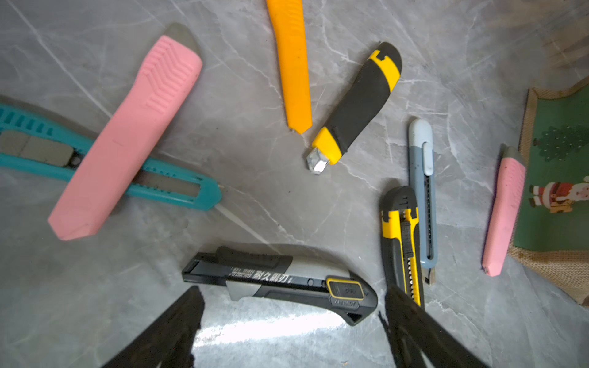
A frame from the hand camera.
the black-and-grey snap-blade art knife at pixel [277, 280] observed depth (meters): 0.163
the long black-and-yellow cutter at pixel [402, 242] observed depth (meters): 0.196
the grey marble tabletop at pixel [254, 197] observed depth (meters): 0.175
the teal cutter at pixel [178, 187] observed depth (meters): 0.153
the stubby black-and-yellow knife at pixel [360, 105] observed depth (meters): 0.200
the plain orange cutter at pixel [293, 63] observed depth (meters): 0.187
